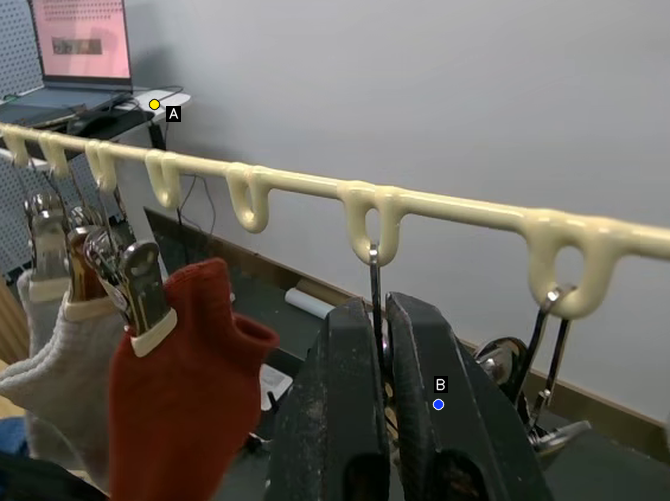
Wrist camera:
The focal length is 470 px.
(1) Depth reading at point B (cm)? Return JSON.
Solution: {"estimate_cm": 6.4}
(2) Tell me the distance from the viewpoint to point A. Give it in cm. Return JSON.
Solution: {"estimate_cm": 109.8}
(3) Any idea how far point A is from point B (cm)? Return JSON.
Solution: {"estimate_cm": 118.2}
